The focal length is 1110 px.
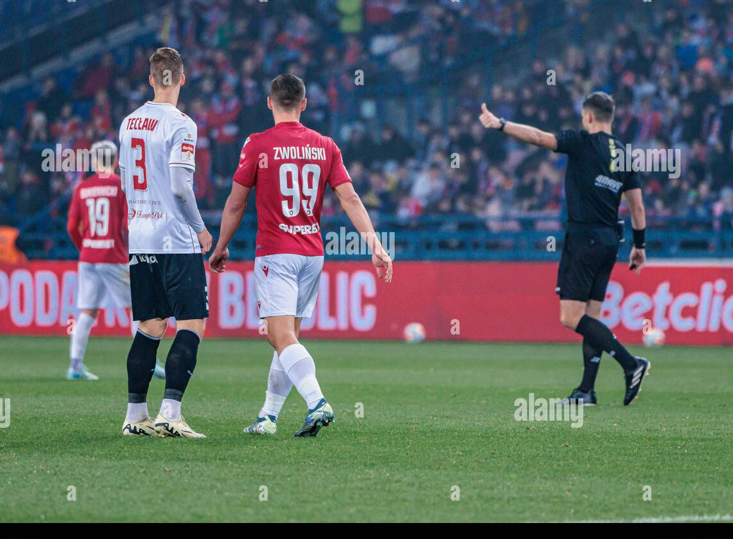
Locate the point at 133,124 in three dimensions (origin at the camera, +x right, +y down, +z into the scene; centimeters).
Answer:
(-147, -92, 700)

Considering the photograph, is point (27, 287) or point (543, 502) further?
point (27, 287)

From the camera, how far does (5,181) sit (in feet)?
70.9

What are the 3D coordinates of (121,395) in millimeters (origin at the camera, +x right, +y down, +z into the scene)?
(-2137, 1098, 9655)

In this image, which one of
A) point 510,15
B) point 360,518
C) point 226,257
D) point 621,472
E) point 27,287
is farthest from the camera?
point 510,15

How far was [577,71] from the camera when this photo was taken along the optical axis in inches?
818

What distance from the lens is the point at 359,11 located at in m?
23.6

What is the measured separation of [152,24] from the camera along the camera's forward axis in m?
25.8

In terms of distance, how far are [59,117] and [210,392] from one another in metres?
14.5

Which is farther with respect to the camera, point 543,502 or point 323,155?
point 323,155

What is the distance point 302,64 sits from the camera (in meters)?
22.8

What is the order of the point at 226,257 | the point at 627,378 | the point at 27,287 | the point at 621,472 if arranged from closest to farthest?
the point at 621,472, the point at 226,257, the point at 627,378, the point at 27,287

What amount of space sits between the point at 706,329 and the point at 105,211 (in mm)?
8978

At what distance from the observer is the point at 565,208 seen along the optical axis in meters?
18.7

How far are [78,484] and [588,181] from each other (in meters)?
5.19

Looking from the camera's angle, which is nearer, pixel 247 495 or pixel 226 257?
pixel 247 495

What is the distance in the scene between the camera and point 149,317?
23.2 feet

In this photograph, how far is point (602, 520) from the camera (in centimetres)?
470

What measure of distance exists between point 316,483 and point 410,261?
12.2 m

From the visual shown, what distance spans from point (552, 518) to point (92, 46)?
23.3 m

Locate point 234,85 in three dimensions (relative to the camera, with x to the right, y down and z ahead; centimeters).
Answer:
(-270, -376, 2267)

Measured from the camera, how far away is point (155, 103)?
7079 mm

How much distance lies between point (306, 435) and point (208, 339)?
10322 mm
